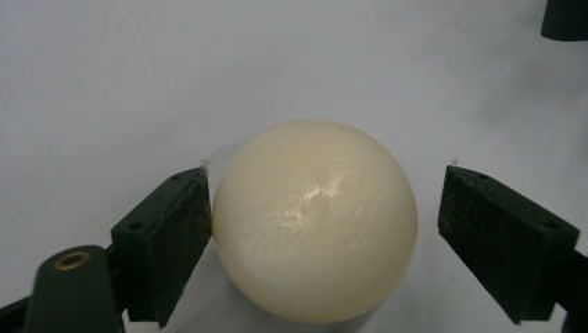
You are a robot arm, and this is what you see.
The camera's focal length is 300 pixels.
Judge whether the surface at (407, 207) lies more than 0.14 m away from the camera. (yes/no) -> No.
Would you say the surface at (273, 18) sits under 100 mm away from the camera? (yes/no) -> No.
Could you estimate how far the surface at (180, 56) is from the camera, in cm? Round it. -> About 16 cm from the camera.
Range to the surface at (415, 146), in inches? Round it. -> About 6 in from the camera.
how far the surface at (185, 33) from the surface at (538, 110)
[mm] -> 198 mm or so.
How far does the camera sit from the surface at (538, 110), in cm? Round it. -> It's 16 cm away.
